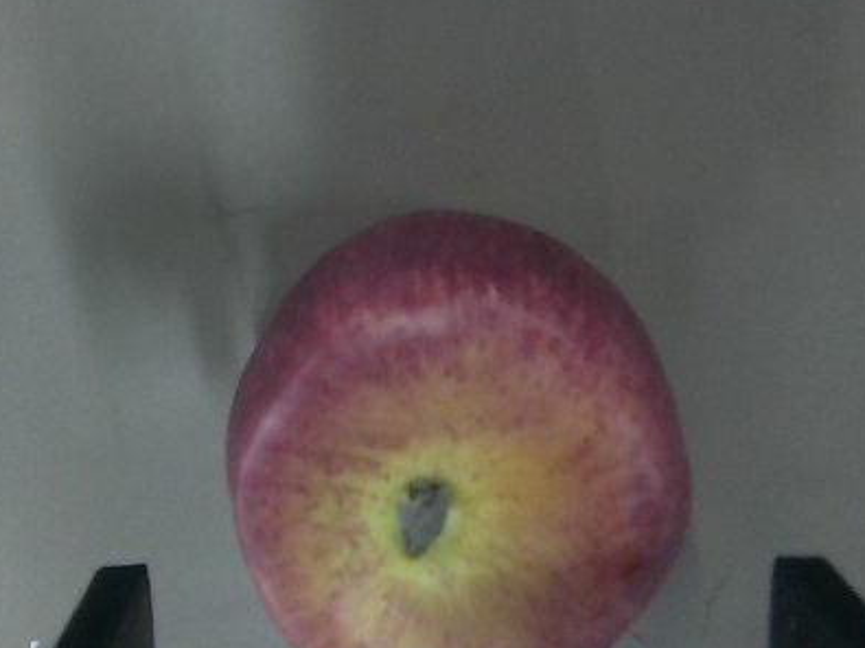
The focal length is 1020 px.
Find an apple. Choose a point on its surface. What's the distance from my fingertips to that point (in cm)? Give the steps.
Where the fingertips would meet: pixel (454, 585), depth ≈ 16.0 cm
Apple: pixel (460, 478), depth ≈ 15.4 cm
Ahead = object depth − fingertip depth = 15.4 − 16.0 = -0.6 cm
Right of the fingertips ≈ 0.0 cm
Down from the fingertips ≈ -1.9 cm
Straight-line distance = √(ahead² + right² + down²) = √((-0.6)² + 0.0² + (-1.9)²) = 2.0 cm
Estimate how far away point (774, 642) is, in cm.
14.4
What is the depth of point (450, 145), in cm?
19.2
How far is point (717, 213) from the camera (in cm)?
19.5
